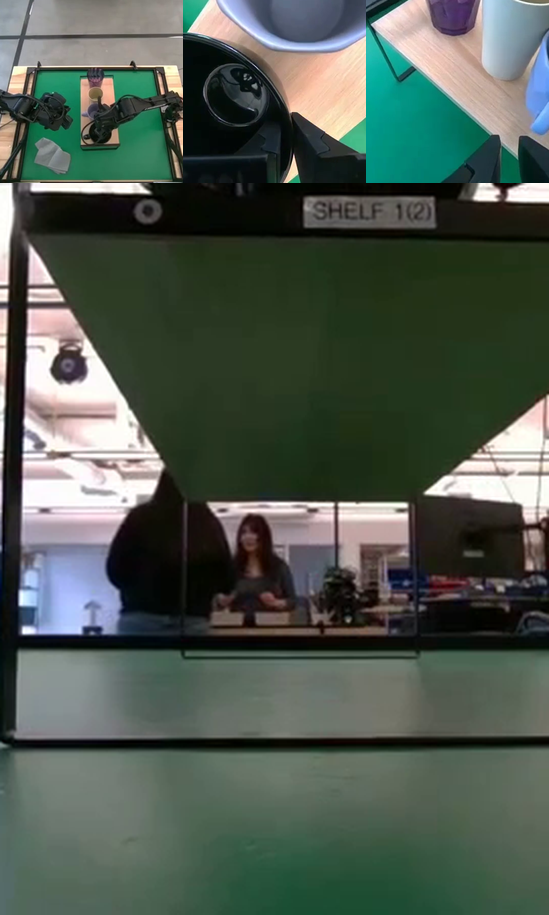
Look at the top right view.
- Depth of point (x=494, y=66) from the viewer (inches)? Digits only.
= 10.7
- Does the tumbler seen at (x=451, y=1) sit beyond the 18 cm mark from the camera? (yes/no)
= yes
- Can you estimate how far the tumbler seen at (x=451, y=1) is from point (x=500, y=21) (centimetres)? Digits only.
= 9.6
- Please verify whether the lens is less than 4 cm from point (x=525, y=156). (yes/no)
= no
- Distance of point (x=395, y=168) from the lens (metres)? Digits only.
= 0.391
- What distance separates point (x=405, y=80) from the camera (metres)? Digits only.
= 0.465
